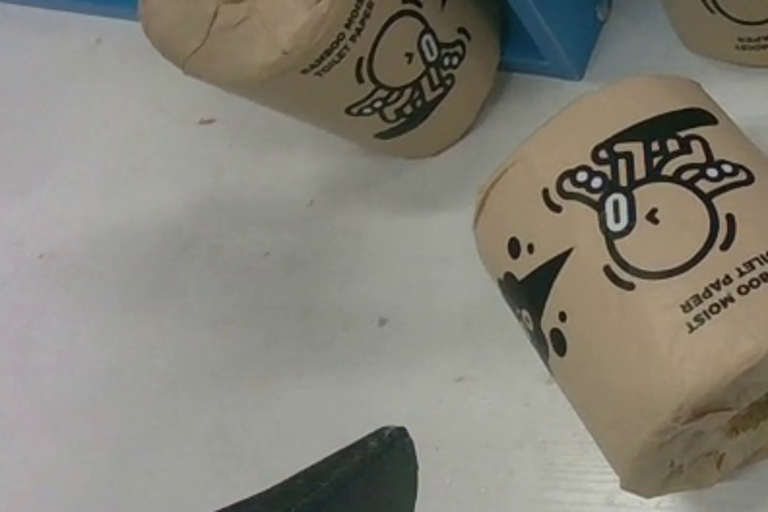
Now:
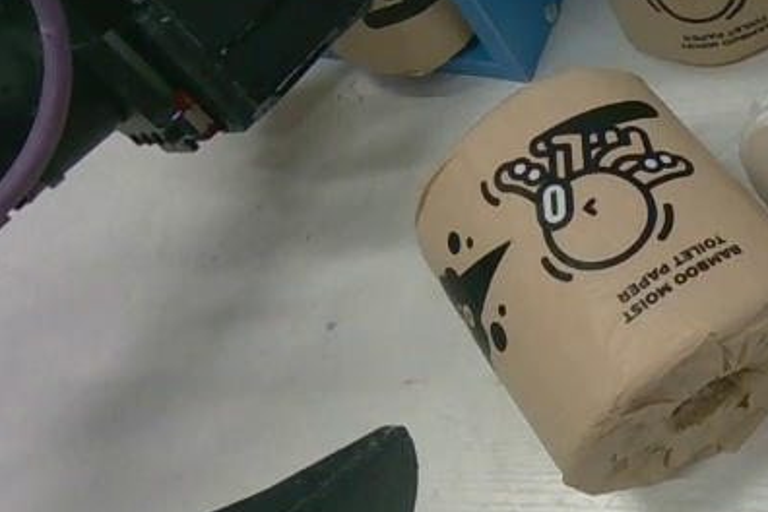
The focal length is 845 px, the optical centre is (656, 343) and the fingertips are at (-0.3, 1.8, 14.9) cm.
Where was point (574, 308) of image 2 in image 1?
[636, 317]
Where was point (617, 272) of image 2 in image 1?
[679, 282]
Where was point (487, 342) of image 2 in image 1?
[546, 346]
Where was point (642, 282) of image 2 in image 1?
[705, 292]
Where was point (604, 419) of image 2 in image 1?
[665, 428]
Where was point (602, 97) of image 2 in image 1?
[663, 105]
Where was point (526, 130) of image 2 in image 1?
[588, 138]
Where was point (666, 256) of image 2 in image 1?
[728, 267]
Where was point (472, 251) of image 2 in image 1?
[533, 256]
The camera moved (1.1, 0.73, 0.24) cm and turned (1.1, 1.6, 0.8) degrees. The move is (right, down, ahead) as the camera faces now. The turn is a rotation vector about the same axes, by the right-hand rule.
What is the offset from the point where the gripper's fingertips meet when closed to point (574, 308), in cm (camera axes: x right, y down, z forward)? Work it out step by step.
Match in image 1: (636, 317)
Lens distortion: small
With the camera's turn undone = (636, 317) rotated by (-1.1, -1.6, -0.8) degrees = (612, 334)
Shift in x = 612 - 574 = 38 px
Pixels from centre = 612 - 656 = -44 px
Depth = (focal length × move right - pixels from centre × move ahead) / shift = (845 × 1.1 - (-44) × 0.24) / 38 = (929.5 - (-10.56)) / 38 = 940.06 / 38 = 24.7 cm
Right of the camera = (x - centre x) × depth / focal length = (574 - 656) × 24.7 / 845 = -2.4 cm
Down from the camera = (y - centre y) × depth / focal length = (308 - 343) × 24.7 / 845 = -1.0 cm
Offset = (right, down, depth) - fingertips = (-2.4, -1.0, 24.7) - (-0.3, 1.8, 14.9) = (-2.1, -2.8, 9.8) cm
Between the fingers? no
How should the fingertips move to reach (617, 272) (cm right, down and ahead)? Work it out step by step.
Match in image 1: (679, 282)
Lens distortion: small
With the camera's turn undone = (679, 282) rotated by (-1.1, -1.6, -0.8) degrees = (655, 298)
Shift in x = 655 - 617 = 38 px
Pixels from centre = 655 - 656 = -1 px
Depth = (focal length × move right - pixels from centre × move ahead) / shift = (845 × 1.1 - (-1) × 0.24) / 38 = (929.5 - (-0.24)) / 38 = 929.74 / 38 = 24.5 cm
Right of the camera = (x - centre x) × depth / focal length = (617 - 656) × 24.5 / 845 = -1.1 cm
Down from the camera = (y - centre y) × depth / focal length = (272 - 343) × 24.5 / 845 = -2.1 cm
Offset = (right, down, depth) - fingertips = (-1.1, -2.1, 24.5) - (-0.3, 1.8, 14.9) = (-0.8, -3.9, 9.6) cm
Between the fingers? no
